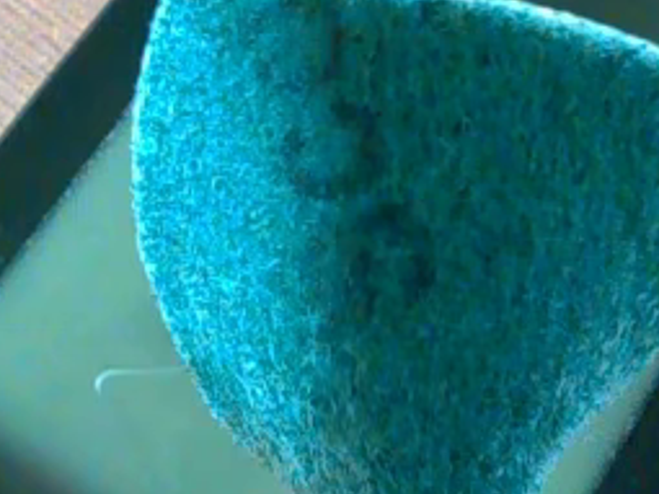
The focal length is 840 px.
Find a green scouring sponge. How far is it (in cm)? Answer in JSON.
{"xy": [458, 190], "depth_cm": 6.7}
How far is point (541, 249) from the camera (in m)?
0.068
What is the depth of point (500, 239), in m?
0.067
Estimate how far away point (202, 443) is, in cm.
22.9
